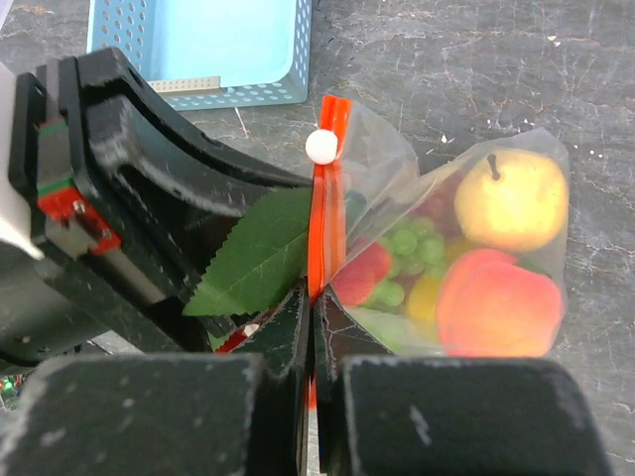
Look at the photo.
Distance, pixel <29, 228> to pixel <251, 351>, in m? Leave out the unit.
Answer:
0.054
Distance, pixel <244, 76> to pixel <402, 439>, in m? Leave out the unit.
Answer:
0.343
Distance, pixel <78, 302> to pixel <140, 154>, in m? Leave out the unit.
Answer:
0.041
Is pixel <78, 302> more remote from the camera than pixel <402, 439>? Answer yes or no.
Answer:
Yes.
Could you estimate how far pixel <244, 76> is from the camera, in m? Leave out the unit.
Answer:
0.328
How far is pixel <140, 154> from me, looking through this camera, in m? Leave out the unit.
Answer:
0.086
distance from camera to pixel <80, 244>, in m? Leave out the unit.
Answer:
0.083
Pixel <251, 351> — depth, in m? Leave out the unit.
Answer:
0.081
